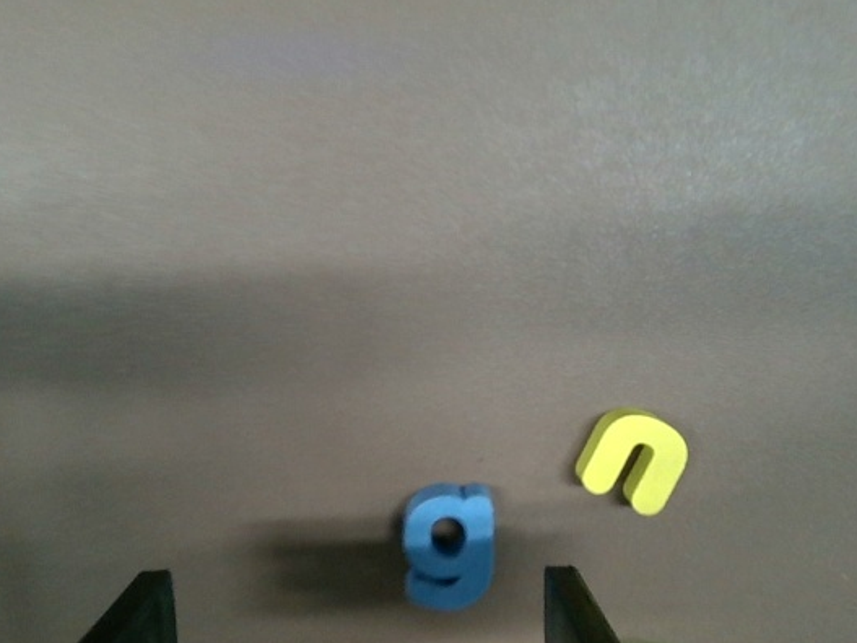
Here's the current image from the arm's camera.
range to the yellow n-shaped letter from gripper tips:
3.1 in
